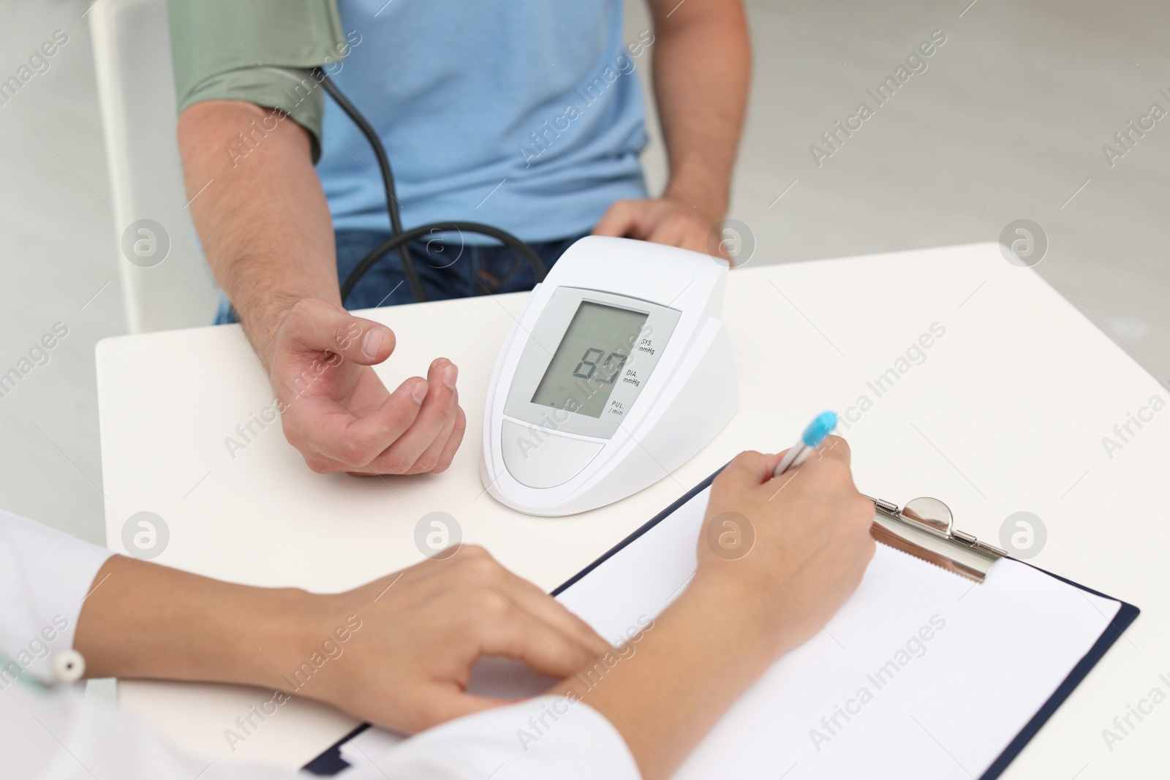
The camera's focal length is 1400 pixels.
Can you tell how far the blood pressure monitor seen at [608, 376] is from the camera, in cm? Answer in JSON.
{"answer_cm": 73.1}

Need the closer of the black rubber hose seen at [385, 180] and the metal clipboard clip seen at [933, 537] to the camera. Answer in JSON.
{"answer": "metal clipboard clip"}

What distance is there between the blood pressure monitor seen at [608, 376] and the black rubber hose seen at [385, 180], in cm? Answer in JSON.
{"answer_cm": 31.0}

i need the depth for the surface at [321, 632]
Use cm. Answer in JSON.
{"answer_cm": 61.7}

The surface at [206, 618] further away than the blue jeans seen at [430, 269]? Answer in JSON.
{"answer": false}

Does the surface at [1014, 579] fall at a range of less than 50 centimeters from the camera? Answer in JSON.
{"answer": false}

